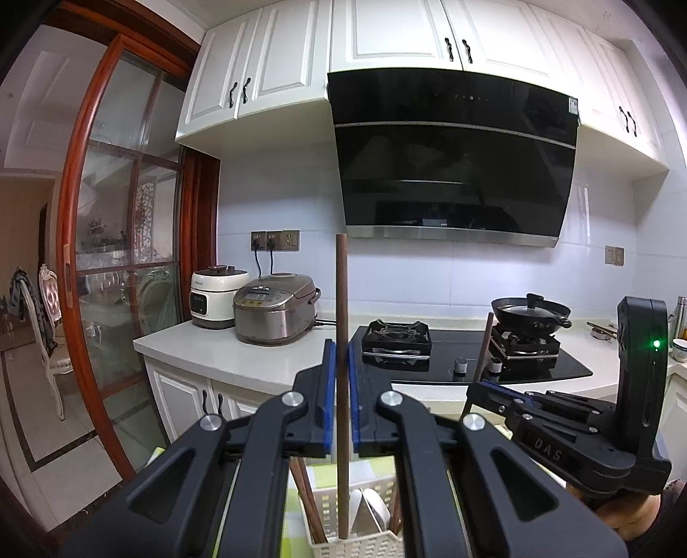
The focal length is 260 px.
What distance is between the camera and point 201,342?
0.842 m

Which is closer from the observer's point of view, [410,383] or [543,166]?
[410,383]

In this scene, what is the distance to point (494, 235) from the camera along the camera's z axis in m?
0.891

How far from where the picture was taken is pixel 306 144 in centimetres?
110.9

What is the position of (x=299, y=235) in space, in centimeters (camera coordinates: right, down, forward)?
(-19.6, -21.1, 117.6)

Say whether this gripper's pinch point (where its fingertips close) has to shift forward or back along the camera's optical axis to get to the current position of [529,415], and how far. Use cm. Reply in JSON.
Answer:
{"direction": "back", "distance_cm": 2.0}

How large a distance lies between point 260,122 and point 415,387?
1.036m

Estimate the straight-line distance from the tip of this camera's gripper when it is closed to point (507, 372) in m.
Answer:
0.689

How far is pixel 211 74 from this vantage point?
0.799m

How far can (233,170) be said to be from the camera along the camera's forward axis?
121.9cm

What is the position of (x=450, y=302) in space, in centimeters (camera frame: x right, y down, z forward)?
(45.5, 8.6, 106.1)

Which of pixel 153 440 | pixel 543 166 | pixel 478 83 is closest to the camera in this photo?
pixel 478 83

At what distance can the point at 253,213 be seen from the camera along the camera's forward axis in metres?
1.218

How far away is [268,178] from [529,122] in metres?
1.142

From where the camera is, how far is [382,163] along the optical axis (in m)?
0.831

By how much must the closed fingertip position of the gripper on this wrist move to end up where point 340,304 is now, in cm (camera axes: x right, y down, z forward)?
(-0.1, -2.3, 1.3)

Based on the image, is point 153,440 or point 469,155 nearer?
point 469,155

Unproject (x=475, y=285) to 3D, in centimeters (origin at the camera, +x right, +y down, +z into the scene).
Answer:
(56.2, 1.1, 102.6)

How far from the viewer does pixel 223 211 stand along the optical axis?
125.8 cm

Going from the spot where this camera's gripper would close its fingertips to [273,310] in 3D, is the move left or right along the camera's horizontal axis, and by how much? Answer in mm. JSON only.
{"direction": "left", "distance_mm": 222}

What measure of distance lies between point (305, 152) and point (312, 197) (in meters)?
0.229

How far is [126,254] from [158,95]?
79.7 cm

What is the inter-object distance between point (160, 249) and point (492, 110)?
4.907ft

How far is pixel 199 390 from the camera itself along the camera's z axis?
2.336 feet

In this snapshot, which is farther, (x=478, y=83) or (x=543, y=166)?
(x=543, y=166)

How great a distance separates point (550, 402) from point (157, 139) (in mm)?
1511

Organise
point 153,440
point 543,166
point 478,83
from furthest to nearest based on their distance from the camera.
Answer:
point 153,440, point 543,166, point 478,83
